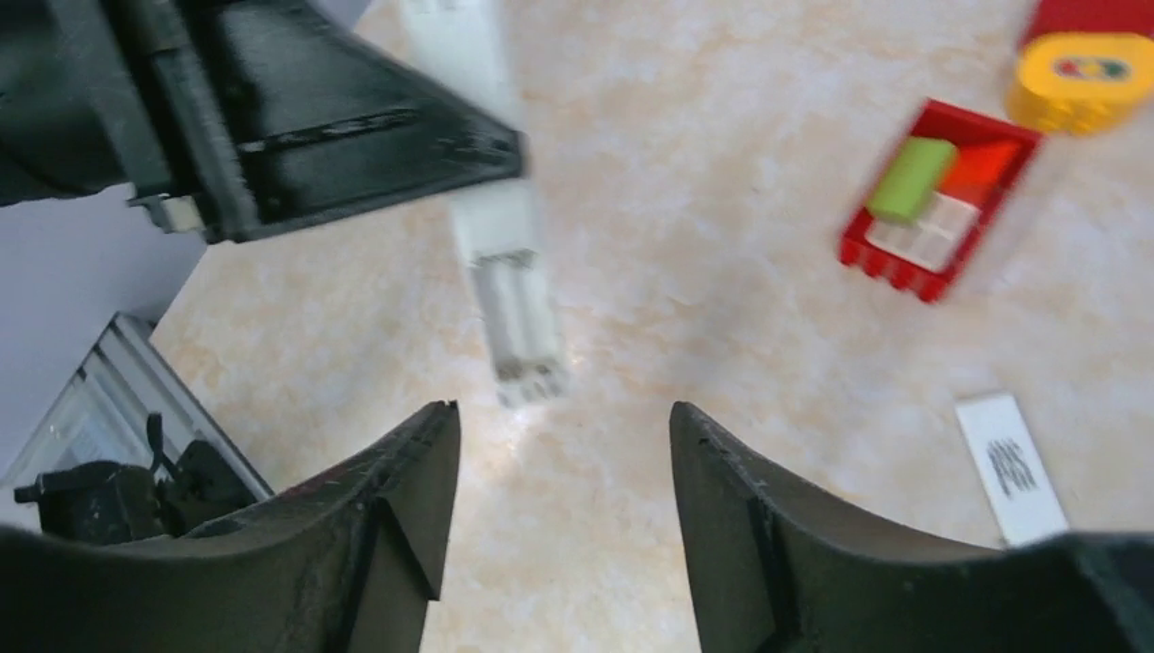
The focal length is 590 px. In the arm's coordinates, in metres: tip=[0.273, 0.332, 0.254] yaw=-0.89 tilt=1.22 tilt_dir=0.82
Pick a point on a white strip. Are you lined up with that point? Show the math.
White strip: pixel (1019, 490)
Going straight down, the gripper lands at: (708, 480)
Error right in the picture ~ 0.160 m
Error up in the picture ~ -0.011 m
Picture right, in the arm's axes = (cos(yaw), sin(yaw)) = (cos(-0.89), sin(-0.89)) = (0.629, -0.777)
Picture up, in the arm's axes = (-sin(yaw), cos(yaw)) = (0.777, 0.629)
Move = error right * picture right + error up * picture up = 0.160 * (0.629, -0.777) + (-0.011) * (0.777, 0.629) = (0.092, -0.131) m
New position = tip + move = (0.273, 0.332) + (0.092, -0.131) = (0.365, 0.201) m
Length of the move = sqrt(0.092**2 + (-0.131)**2) = 0.160 m
Lined up (within 0.02 m)? 0.160 >= 0.02, so no
